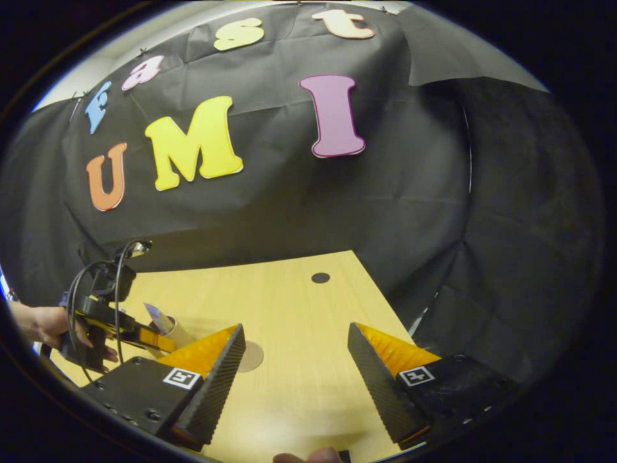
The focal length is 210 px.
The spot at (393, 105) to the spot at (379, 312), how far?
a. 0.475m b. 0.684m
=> b.
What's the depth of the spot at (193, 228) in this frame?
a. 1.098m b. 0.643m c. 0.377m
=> b.
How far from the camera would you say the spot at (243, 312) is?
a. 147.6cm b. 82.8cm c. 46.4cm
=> c.
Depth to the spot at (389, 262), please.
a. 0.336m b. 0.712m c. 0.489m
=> b.
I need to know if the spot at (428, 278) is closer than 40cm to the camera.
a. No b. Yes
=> a.
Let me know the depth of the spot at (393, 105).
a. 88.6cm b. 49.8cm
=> b.
